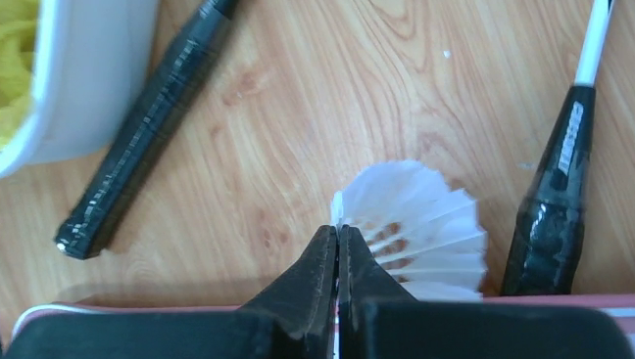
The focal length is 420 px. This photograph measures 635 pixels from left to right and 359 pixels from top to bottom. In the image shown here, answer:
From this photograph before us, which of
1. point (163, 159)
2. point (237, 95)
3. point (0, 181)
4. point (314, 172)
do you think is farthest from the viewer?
point (0, 181)

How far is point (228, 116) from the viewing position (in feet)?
0.832

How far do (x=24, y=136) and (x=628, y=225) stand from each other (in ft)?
0.900

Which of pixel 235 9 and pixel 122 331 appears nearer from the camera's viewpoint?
pixel 122 331

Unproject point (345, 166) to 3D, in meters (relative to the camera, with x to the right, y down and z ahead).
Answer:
(0.015, -0.007, 0.220)

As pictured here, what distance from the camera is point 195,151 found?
264mm

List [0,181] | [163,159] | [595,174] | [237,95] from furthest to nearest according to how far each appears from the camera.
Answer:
[0,181] → [163,159] → [237,95] → [595,174]

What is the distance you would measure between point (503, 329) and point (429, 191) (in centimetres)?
14.8

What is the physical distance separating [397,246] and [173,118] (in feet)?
0.532

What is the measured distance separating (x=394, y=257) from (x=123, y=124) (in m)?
0.189

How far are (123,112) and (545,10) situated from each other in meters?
0.236

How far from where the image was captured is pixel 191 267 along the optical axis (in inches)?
10.32

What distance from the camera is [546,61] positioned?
18.0cm

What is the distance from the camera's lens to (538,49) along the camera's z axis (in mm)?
182

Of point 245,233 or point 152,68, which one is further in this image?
point 152,68

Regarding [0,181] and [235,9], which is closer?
[235,9]

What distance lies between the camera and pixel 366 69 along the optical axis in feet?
0.711

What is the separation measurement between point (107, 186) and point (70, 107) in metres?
0.063

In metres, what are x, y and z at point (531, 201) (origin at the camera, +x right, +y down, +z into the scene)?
(0.085, 0.009, 0.162)

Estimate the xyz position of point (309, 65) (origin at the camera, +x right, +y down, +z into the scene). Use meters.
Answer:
(-0.004, -0.062, 0.231)

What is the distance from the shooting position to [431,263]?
169 mm

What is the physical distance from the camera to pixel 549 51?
180 millimetres

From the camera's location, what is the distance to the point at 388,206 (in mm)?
171
